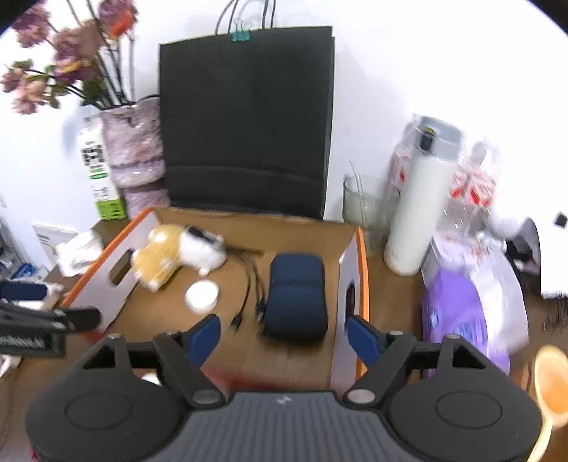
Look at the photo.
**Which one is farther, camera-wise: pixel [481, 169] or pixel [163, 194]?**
pixel [163, 194]

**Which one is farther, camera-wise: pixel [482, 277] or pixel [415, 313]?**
pixel [415, 313]

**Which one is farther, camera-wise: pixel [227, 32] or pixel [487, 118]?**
pixel [487, 118]

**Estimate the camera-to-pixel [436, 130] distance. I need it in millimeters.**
236 millimeters

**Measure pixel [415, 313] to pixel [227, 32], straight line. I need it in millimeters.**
447 millimeters

